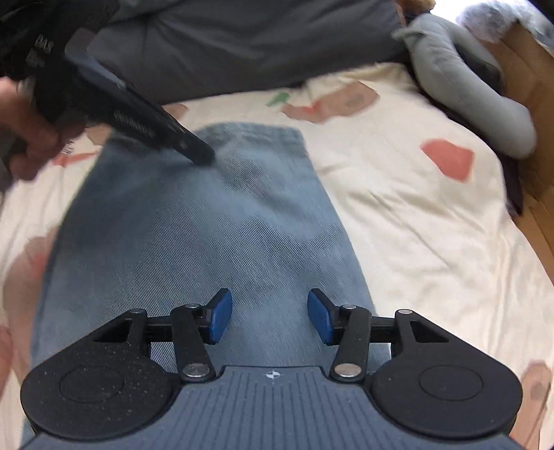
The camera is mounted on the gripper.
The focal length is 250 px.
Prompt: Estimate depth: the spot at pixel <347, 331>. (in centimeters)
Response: Its depth is about 7.7 centimeters.

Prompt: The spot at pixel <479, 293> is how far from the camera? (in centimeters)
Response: Its depth is about 18.9 centimeters.

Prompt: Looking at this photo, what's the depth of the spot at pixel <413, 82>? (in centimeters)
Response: Somewhere near 34.5 centimeters.

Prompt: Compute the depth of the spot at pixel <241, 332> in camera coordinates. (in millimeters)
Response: Maybe 135 millimeters.

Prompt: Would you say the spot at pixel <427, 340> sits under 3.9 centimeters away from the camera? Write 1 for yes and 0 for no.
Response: 0

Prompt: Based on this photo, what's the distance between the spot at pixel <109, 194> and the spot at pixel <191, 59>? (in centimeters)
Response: It's about 27.1 centimeters.

